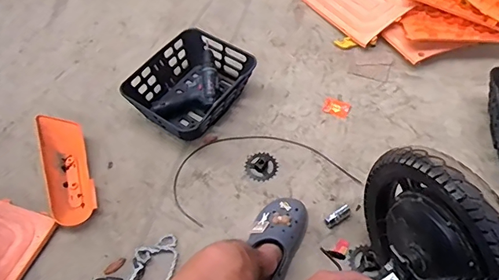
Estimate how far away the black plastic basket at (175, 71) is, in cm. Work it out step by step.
Endpoints: (230, 43), (154, 123)
Real span ≈ 31.5 cm
Span in the image = √((230 - 154)² + (123 - 43)²) = 110 px
Focal length ≈ 430 px
Depth = focal length · real span / span in the image = 430 · 31.5 / 110 = 123.1 cm
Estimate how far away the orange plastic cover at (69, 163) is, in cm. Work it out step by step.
Endpoints: (56, 117), (76, 225)
Real span ≈ 29.0 cm
Span in the image = √((76 - 56)² + (225 - 117)²) = 110 px
Depth = focal length · real span / span in the image = 430 · 29.0 / 110 = 113.4 cm
